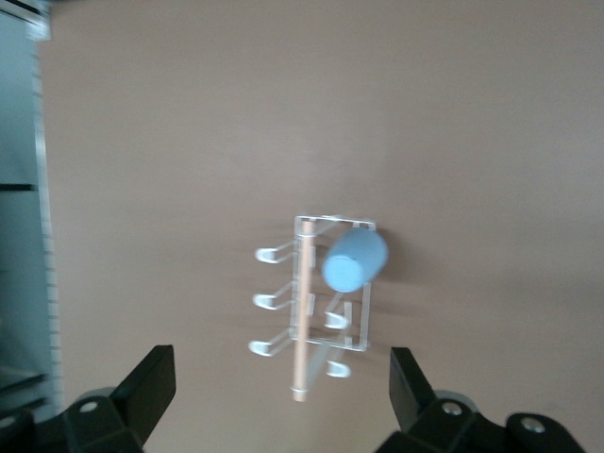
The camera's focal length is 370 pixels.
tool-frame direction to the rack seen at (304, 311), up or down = down
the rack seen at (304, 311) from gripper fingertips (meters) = 0.326
